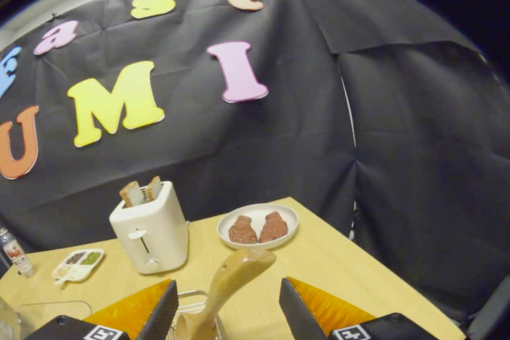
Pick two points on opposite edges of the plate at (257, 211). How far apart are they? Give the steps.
Actual size ≈ 19.8 cm
Edges: (217, 226), (297, 226)
Size in the image = 297 − 217 = 80 px
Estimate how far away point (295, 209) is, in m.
0.58
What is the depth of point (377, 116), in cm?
58.7
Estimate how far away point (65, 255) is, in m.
0.55
